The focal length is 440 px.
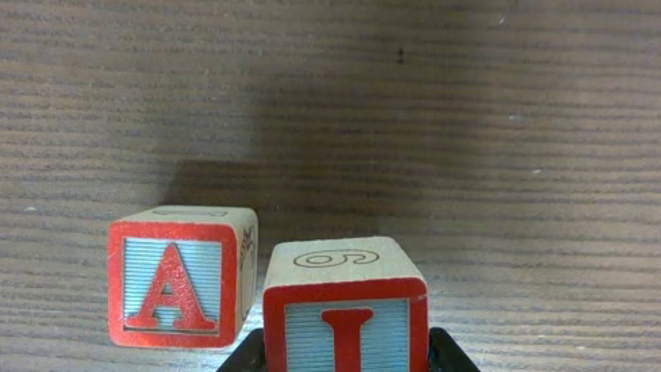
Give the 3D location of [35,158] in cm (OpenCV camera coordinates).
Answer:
(-8.5, -0.8, 12.8)

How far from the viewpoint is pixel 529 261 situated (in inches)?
5.20

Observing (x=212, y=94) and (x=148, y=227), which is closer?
(x=148, y=227)

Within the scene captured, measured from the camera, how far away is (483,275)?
132 millimetres

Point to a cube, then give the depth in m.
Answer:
[175, 283], 0.101 m

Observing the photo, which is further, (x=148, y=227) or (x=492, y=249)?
(x=492, y=249)

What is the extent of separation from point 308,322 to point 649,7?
0.438ft

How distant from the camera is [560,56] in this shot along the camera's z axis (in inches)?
5.02

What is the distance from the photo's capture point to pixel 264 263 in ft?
0.429

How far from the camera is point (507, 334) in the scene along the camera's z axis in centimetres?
13.4

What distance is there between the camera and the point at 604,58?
0.128 metres

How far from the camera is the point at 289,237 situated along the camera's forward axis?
5.14 inches

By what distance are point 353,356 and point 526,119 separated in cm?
9.0

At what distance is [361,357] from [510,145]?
0.083 metres

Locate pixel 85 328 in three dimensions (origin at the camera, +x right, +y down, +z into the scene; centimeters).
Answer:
(-7.4, 4.3, 13.2)

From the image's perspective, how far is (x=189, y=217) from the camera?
108mm

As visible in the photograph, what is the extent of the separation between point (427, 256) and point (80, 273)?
0.104 metres

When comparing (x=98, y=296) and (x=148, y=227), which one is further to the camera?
(x=98, y=296)
